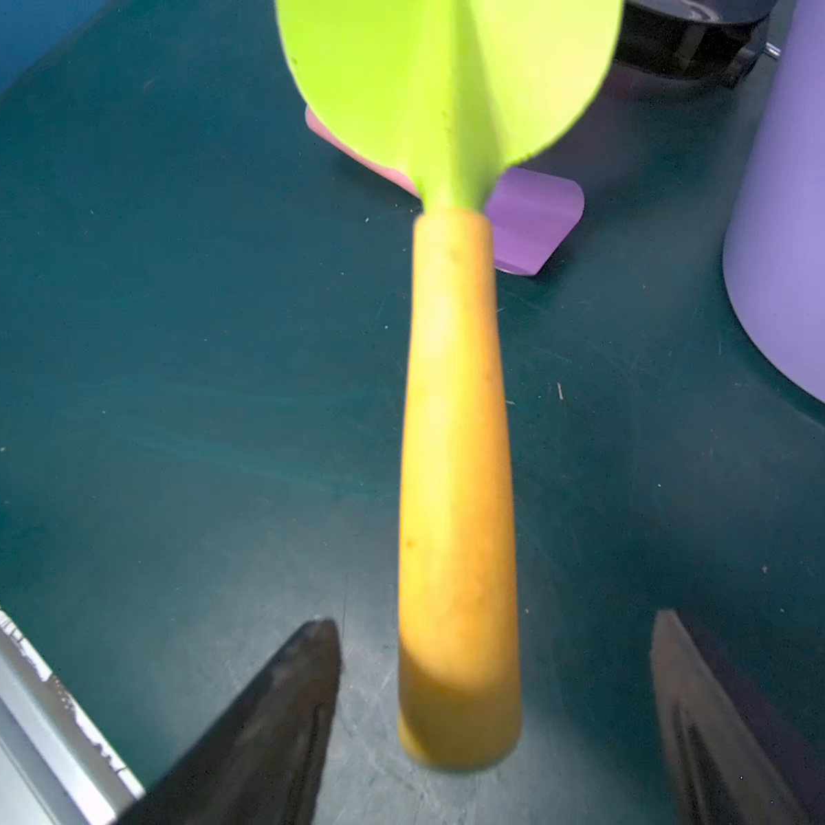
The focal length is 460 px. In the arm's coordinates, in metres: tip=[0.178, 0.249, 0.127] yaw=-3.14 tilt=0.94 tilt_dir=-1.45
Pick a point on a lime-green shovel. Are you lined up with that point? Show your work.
Lime-green shovel: at (448, 87)
Where the gripper would land if lowered vertically: (497, 662)
Offset right in the image: about -0.010 m
Offset up in the image: about 0.135 m
Image right, in the arm's axes = (cos(yaw), sin(yaw)) = (cos(-3.14), sin(-3.14)) = (-1.000, -0.002)
Image up, in the arm's axes = (-sin(yaw), cos(yaw)) = (0.002, -1.000)
Move = offset right * image right + offset up * image up = -0.010 * (-1.000, -0.002) + 0.135 * (0.002, -1.000) = (0.010, -0.135) m
New position = tip + move = (0.178, 0.249) + (0.010, -0.135) = (0.188, 0.114) m
Distance to move = sqrt(0.010^2 + (-0.135)^2) = 0.135 m
Lined up (within 0.02 m)? 0.135 >= 0.02, so no
